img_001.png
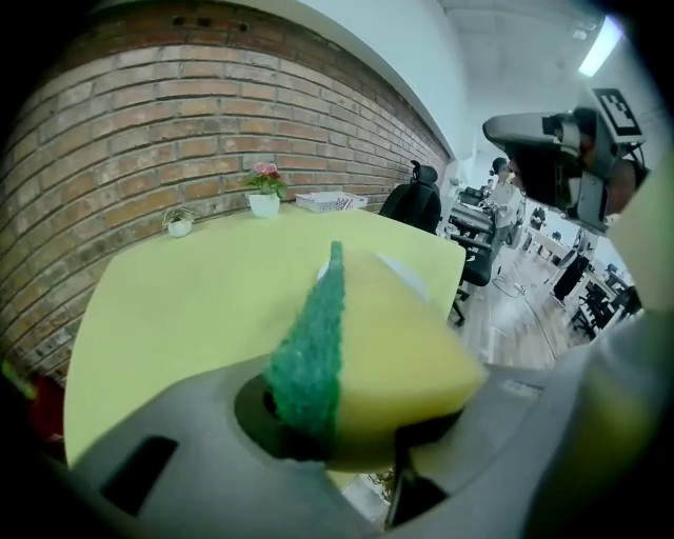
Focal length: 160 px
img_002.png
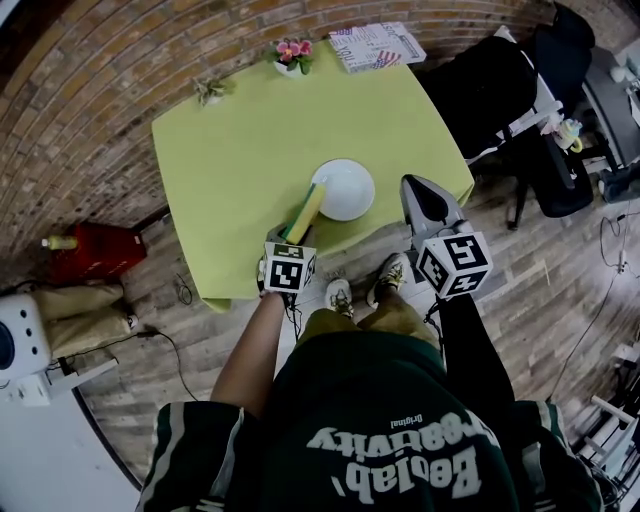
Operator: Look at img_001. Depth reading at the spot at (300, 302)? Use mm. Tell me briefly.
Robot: About 184mm from the camera.
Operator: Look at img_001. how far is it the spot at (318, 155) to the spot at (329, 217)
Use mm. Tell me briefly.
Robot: Best guess: 328mm.
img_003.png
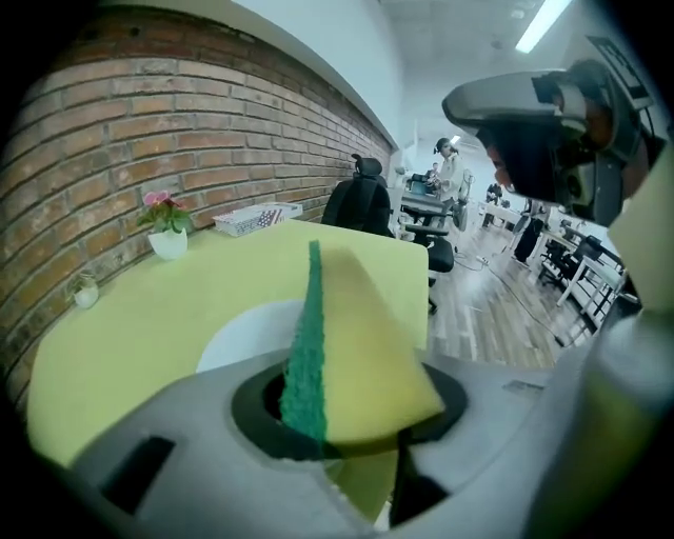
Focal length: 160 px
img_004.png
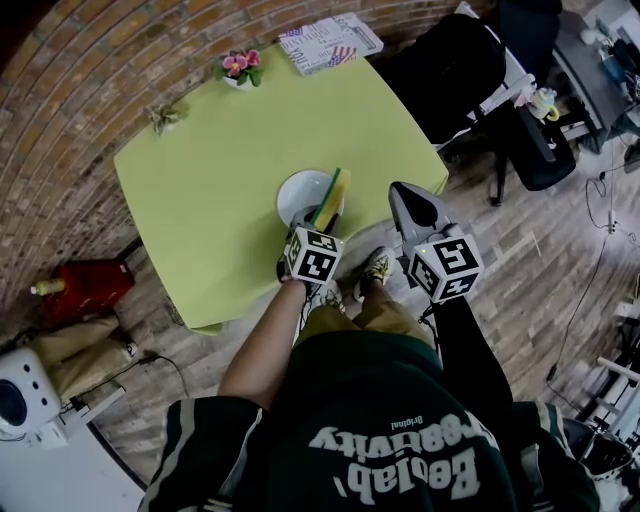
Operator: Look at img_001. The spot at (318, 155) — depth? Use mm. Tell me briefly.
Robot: Looks like 570mm.
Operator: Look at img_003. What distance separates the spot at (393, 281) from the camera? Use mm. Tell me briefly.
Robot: Around 232mm.
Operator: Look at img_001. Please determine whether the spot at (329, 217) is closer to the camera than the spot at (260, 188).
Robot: Nope
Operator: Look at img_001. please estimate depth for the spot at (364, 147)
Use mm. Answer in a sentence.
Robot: I'd say 725mm.
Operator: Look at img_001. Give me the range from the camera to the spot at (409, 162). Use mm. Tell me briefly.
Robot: 1133mm.
